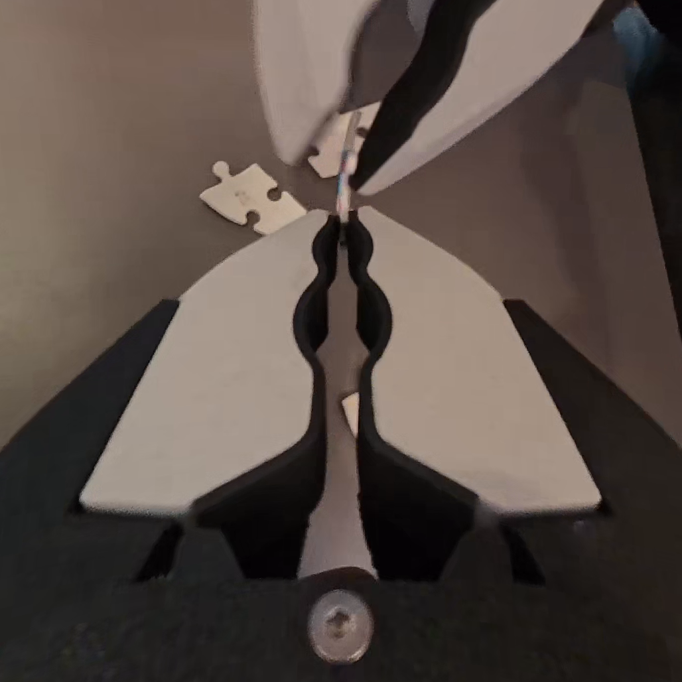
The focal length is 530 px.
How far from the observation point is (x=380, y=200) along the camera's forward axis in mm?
212

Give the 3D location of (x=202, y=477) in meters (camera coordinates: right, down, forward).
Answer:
(-0.017, 0.015, 0.070)

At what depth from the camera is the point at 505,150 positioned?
234 mm

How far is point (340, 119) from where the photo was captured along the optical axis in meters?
0.21

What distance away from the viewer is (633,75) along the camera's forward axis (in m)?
0.36

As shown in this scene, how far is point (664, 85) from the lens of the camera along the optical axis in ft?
1.14

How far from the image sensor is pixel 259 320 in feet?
0.30

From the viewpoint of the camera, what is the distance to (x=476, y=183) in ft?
0.75

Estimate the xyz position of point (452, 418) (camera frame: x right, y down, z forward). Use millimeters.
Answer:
(15, 9, 76)

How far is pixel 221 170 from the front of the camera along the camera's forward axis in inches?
7.49

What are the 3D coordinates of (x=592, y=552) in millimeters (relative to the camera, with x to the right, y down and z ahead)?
(28, 22, 63)

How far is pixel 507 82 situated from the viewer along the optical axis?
10.0 centimetres

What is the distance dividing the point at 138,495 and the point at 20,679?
20 millimetres
